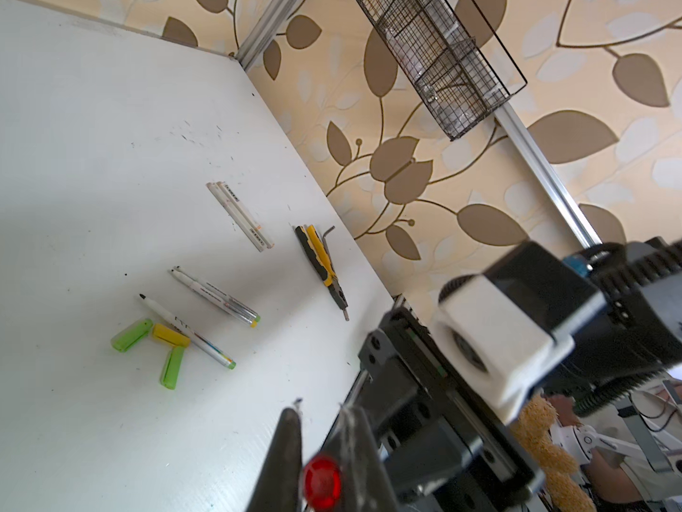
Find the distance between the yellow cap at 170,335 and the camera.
about 34.6 centimetres

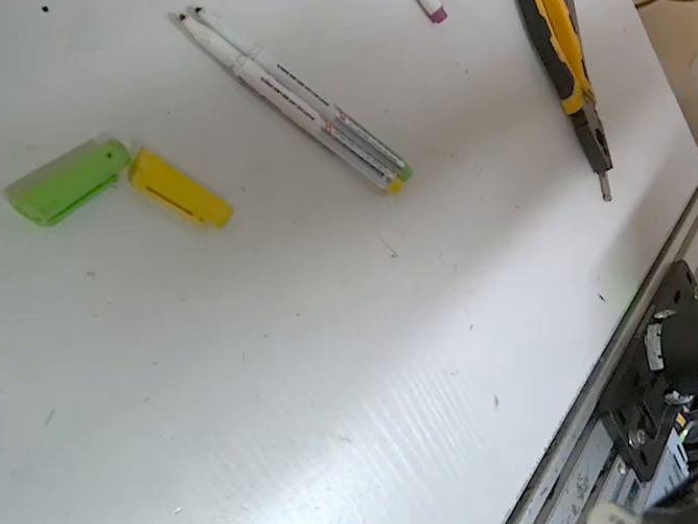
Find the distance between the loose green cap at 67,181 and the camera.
about 30.2 centimetres

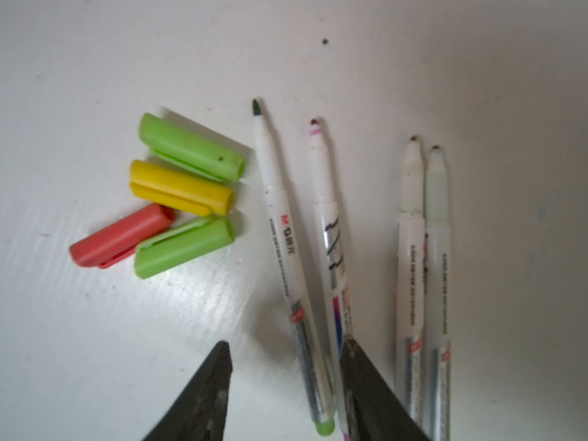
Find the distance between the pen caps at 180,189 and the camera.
about 9.6 centimetres

